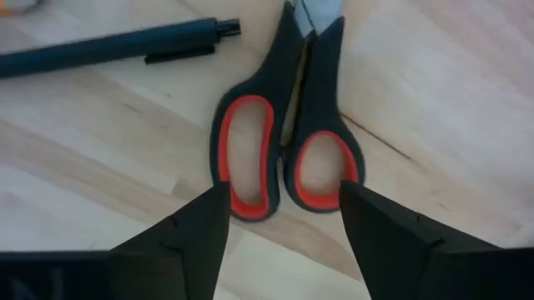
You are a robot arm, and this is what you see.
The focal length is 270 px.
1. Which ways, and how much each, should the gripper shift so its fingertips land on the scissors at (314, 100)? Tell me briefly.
0.9 centimeters right, 3.6 centimeters up and 1.6 centimeters forward.
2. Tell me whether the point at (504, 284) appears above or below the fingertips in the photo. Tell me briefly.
The point at (504, 284) appears below the fingertips in the photo.
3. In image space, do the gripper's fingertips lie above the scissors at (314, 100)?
No.
